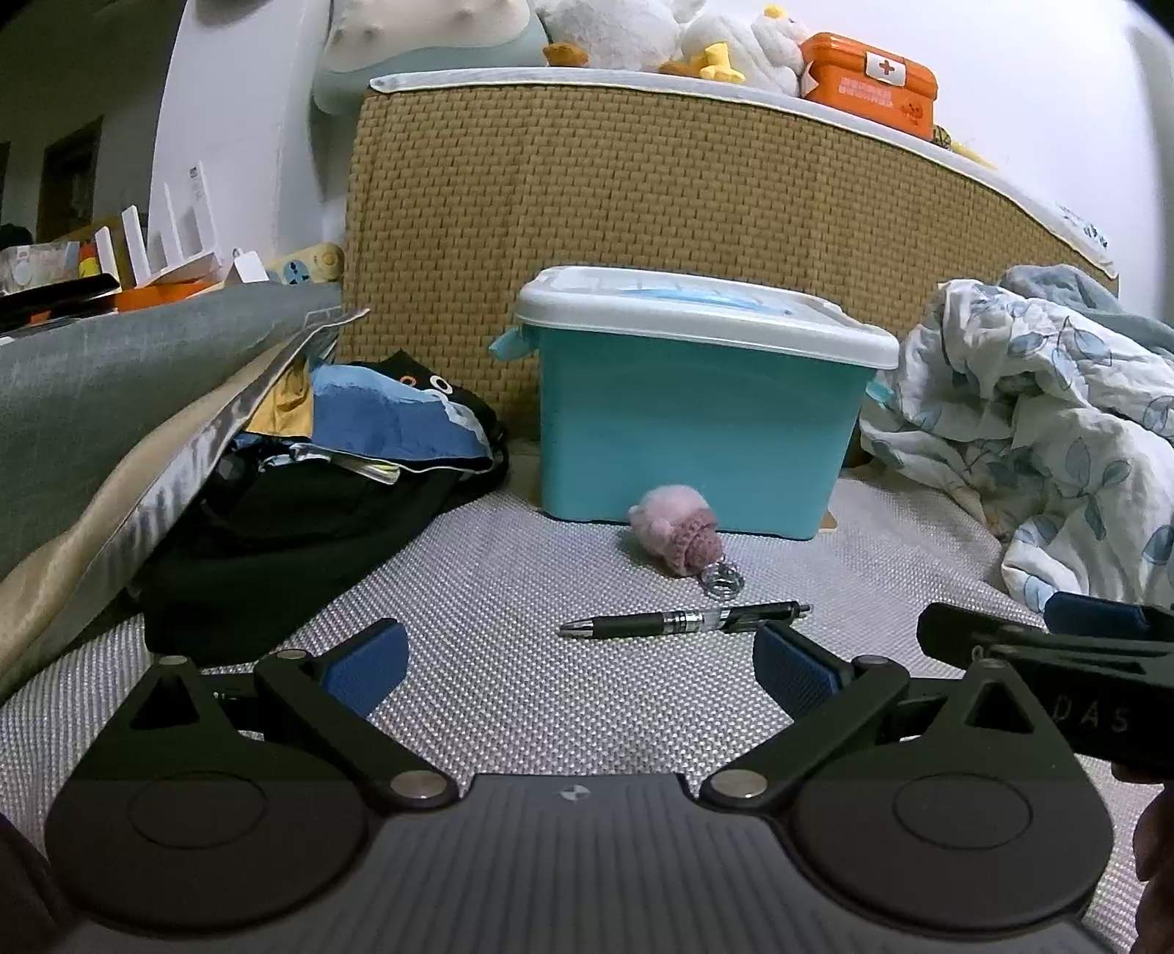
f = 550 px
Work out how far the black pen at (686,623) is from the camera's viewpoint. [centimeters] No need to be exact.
28 cm
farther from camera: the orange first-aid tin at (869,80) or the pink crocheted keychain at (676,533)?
the orange first-aid tin
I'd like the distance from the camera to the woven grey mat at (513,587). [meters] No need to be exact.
0.32 m
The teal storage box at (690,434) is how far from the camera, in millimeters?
360 mm
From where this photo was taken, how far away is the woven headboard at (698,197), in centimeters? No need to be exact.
53 cm
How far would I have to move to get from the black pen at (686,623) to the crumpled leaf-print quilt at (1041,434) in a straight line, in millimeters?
344 mm
